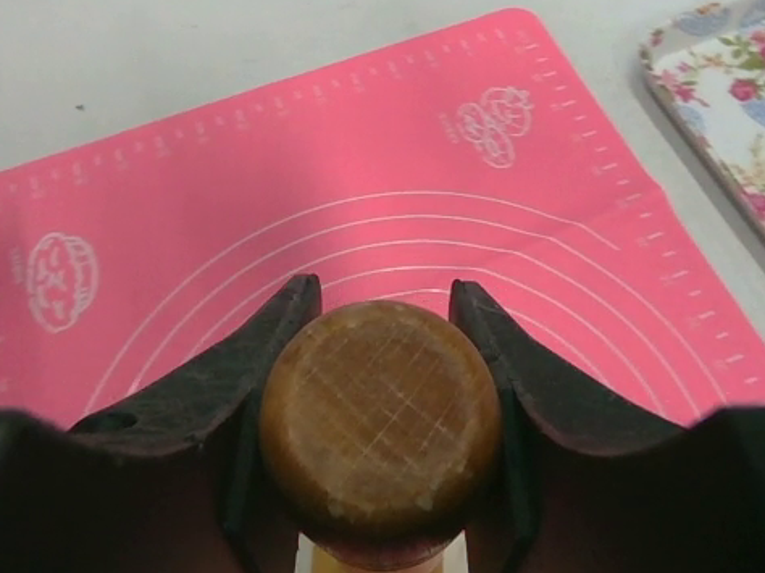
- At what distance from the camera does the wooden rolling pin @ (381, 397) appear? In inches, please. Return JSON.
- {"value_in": 3.2}
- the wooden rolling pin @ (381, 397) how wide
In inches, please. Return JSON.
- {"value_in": 1.1}
